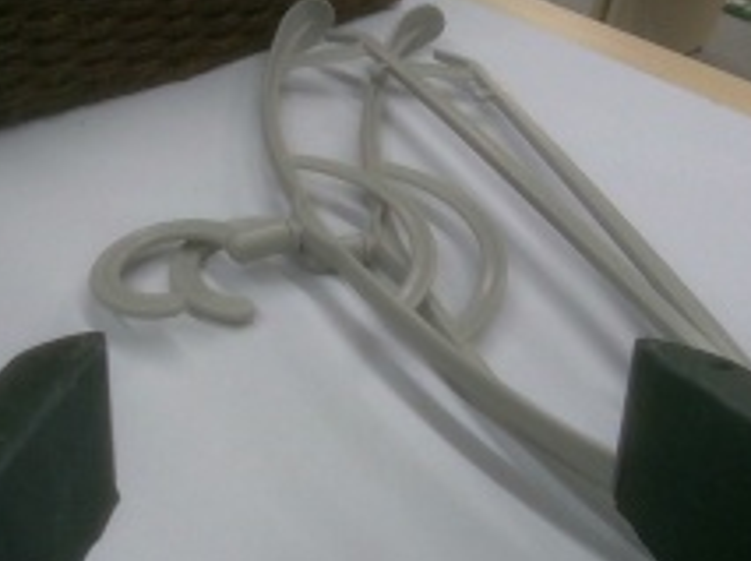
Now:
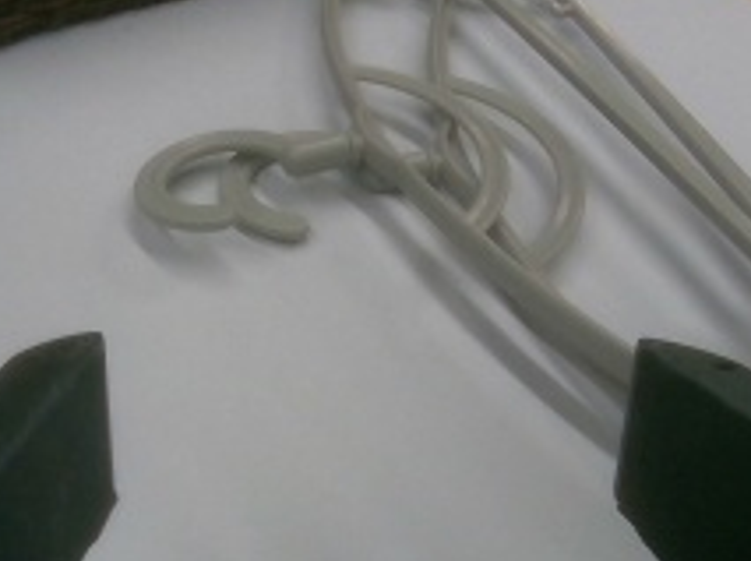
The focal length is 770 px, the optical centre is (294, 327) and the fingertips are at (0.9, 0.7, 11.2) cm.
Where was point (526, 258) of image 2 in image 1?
[453, 331]
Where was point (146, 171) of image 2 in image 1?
[101, 262]
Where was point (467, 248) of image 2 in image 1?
[399, 325]
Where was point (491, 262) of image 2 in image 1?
[421, 338]
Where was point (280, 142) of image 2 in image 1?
[225, 230]
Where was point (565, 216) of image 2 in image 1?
[489, 290]
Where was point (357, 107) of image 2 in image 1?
[296, 194]
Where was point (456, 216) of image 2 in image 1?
[387, 295]
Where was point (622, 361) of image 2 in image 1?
[543, 427]
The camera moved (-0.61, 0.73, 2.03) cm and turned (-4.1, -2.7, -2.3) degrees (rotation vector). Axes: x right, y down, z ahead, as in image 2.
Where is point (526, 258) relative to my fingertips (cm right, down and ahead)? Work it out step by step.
Same point in image 1: (453, 331)
Lens distortion: small
Corrected for the turn = (453, 331) rotated by (4.1, 2.7, 2.3) degrees = (492, 283)
Disparity in x = 492 - 526 = -34 px
Pixels from centre = 492 - 294 = 198 px
Depth = (focal length * move right - pixels from centre * move ahead) / disparity = (770 * (-0.61) - 198 * 2.03) / (-34) = (-469.7 - 401.94) / (-34) = -871.64 / (-34) = 25.6 cm
Right of the camera = (x - centre x) * depth / focal length = (526 - 294) * 25.6 / 770 = 7.7 cm
Down from the camera = (y - centre y) * depth / focal length = (258 - 327) * 25.6 / 770 = -2.3 cm
From the fingertips = (right, down, depth) - fingertips = (7.7, -2.3, 25.6) - (0.9, 0.7, 11.2) = (6.8, -3.0, 14.4) cm
Between the fingers? no
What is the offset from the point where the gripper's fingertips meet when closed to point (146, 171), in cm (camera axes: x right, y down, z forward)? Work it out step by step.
Same point in image 1: (101, 262)
Lens distortion: small
Corrected for the turn = (101, 262) rotated by (4.1, 2.7, 2.3) degrees = (141, 200)
Disparity in y = 200 - 171 = 29 px
Pixels from centre = 200 - 327 = -127 px
Depth = (focal length * move down - pixels from centre * move ahead) / disparity = (770 * 0.73 - (-127) * 2.03) / 29 = (562.1 - (-257.81)) / 29 = 819.91 / 29 = 28.3 cm
Right of the camera = (x - centre x) * depth / focal length = (146 - 294) * 28.3 / 770 = -5.4 cm
Down from the camera = (y - centre y) * depth / focal length = (171 - 327) * 28.3 / 770 = -5.7 cm
From the fingertips = (right, down, depth) - fingertips = (-5.4, -5.7, 28.3) - (0.9, 0.7, 11.2) = (-6.3, -6.4, 17.1) cm
Between the fingers? no
